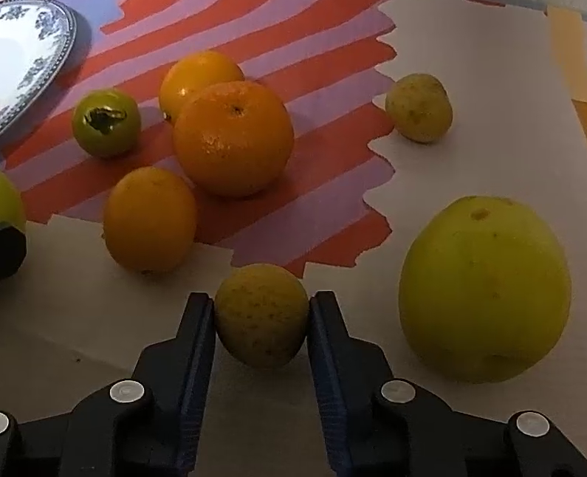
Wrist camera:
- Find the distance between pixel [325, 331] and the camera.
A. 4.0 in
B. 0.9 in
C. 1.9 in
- A
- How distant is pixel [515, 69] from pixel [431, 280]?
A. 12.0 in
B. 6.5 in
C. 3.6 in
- B
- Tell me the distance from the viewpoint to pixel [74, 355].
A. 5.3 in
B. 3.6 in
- A
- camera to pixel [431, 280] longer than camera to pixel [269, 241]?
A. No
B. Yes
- A
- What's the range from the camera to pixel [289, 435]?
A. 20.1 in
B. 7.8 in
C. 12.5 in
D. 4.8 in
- D
